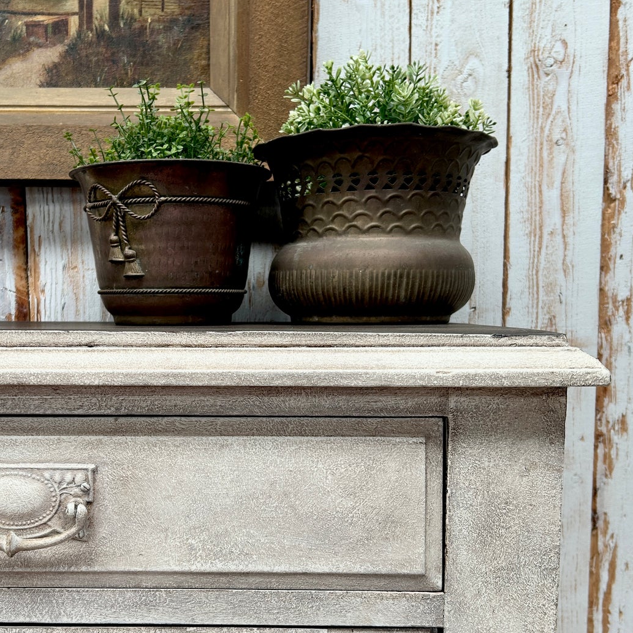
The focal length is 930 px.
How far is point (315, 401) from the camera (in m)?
0.52
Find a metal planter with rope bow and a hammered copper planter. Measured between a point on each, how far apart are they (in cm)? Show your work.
Metal planter with rope bow: pixel (171, 235), depth ~ 61.5 cm
Hammered copper planter: pixel (373, 222), depth ~ 63.3 cm
Offset in the image plane ~ 13.7 cm
Depth offset = 63.3 - 61.5 = 1.8 cm
Total distance = sqrt(offset in the image plane**2 + depth offset**2) = sqrt(13.7**2 + 1.8**2) = 13.8 cm
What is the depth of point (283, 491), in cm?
52.7
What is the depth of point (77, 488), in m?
0.53
